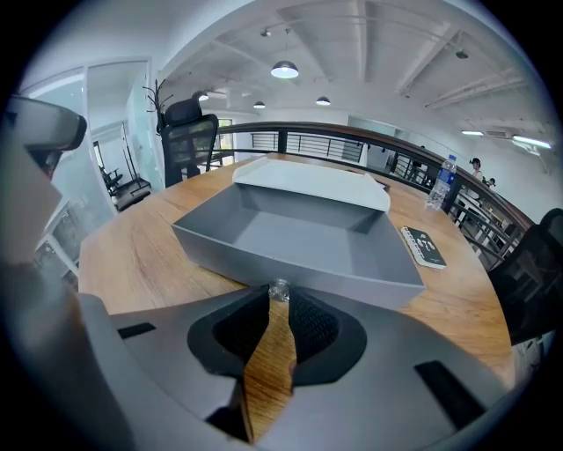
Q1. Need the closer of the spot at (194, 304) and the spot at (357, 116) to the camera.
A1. spot at (194, 304)

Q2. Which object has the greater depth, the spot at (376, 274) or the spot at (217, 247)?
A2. spot at (376, 274)

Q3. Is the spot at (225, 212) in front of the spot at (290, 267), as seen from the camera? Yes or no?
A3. no

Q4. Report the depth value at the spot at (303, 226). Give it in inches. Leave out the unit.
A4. 8.4

